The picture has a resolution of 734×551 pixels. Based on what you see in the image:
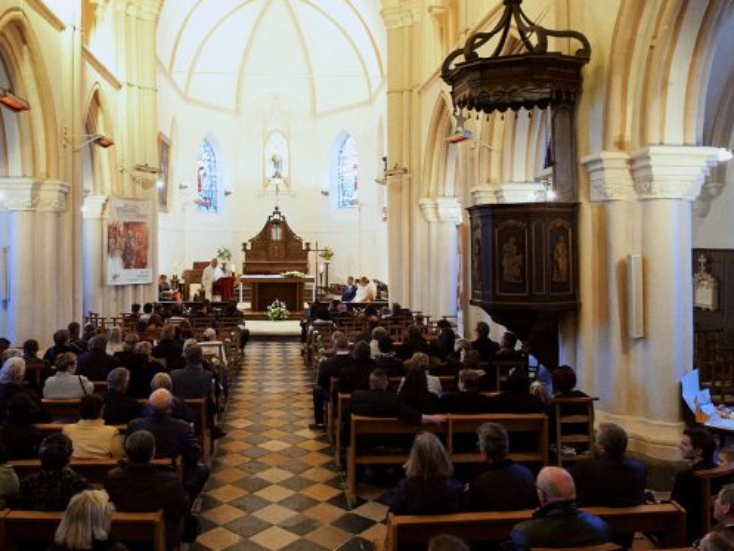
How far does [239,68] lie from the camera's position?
2811 centimetres

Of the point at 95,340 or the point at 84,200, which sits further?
the point at 84,200

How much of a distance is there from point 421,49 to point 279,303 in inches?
321

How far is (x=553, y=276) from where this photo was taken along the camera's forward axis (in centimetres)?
844

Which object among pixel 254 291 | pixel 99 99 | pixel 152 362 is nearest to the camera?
pixel 152 362

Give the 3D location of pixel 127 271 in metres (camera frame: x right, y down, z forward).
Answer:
(-5.97, -0.13, 16.89)

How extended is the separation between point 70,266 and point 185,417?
759cm

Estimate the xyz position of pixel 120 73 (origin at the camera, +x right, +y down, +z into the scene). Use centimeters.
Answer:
(-653, -535, 1748)

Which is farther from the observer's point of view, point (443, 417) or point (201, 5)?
point (201, 5)

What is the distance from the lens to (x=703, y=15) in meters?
7.55

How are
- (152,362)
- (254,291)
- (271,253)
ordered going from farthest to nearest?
(271,253), (254,291), (152,362)

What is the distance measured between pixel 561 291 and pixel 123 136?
13.4 metres

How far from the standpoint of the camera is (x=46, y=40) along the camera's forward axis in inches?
456

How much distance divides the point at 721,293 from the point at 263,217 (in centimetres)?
1897

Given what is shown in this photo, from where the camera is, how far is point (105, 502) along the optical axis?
11.0 ft

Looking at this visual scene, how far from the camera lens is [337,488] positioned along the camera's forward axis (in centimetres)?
683

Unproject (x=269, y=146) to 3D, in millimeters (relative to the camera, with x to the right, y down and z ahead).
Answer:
(-4227, -5545, 29095)

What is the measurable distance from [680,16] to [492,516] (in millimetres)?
5989

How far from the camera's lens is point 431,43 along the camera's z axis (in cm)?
1705

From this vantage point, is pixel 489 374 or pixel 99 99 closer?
pixel 489 374

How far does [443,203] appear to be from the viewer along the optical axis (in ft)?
53.7

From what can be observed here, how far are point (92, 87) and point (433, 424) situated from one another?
12.3m

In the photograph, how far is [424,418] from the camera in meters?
6.33
